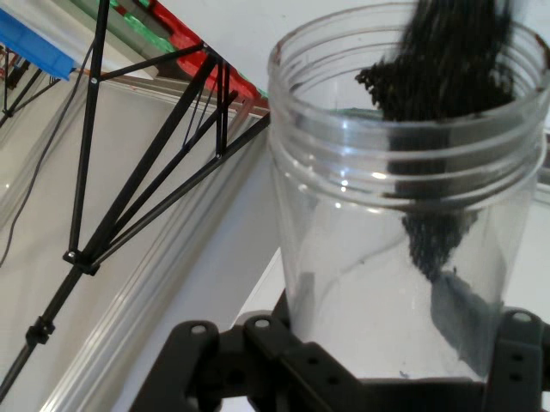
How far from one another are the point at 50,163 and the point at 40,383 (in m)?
1.320

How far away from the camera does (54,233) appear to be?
81.55 inches

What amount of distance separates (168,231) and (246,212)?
0.618 ft

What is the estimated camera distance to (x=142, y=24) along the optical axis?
1.119 meters

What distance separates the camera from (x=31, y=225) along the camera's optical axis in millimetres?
2349

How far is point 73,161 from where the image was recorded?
2.255 metres

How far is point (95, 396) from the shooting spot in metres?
1.184

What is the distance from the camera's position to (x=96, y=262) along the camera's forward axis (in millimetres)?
903

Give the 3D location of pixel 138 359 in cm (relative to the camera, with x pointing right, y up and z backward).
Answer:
(-29.8, -33.6, -114.8)

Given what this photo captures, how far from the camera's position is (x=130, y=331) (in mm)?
1160

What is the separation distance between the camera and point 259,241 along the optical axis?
39.44 inches

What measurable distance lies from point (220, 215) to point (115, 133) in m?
0.925

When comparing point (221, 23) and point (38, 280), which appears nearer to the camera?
point (221, 23)

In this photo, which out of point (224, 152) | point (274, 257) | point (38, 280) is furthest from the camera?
point (38, 280)

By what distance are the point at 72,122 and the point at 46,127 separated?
33.2 cm

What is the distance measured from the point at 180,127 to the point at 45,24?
50.0 centimetres

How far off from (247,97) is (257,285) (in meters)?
0.425

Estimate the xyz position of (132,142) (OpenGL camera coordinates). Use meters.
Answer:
(-0.479, 0.218, -1.758)

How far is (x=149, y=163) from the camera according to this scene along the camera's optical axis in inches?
35.68

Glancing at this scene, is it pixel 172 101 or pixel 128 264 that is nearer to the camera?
pixel 128 264

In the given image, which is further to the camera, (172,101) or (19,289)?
(19,289)

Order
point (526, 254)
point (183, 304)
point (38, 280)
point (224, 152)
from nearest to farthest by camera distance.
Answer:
point (526, 254)
point (224, 152)
point (183, 304)
point (38, 280)

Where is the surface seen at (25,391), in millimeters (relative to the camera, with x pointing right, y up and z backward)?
(-725, -540, -1522)
